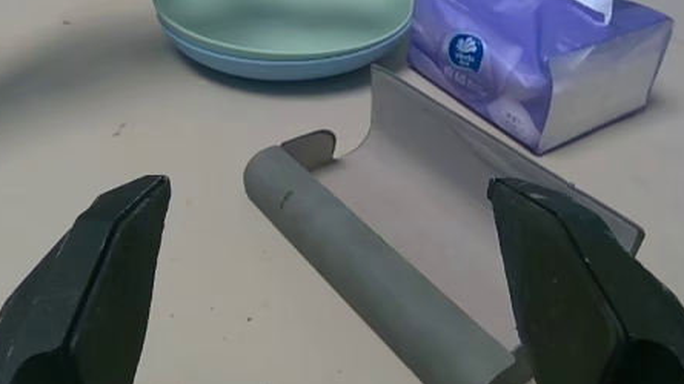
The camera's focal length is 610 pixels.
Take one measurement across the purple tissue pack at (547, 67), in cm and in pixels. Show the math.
True span ~ 14.6 cm
Edges: (411, 33), (649, 93)
Span in pixels = sqrt((649 - 411)**2 + (93 - 33)**2) = 245 px
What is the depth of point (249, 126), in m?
0.36
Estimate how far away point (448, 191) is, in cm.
29.2
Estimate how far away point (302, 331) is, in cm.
24.2
